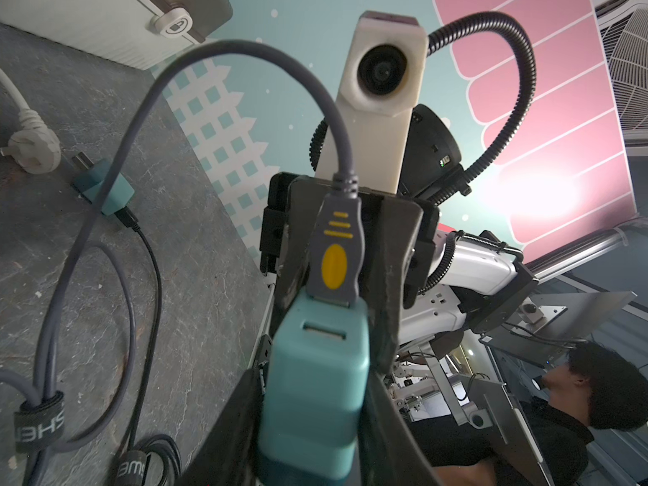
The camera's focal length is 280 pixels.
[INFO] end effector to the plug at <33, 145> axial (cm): 17.8
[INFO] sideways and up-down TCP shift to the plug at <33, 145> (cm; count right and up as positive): -23.0, +4.0
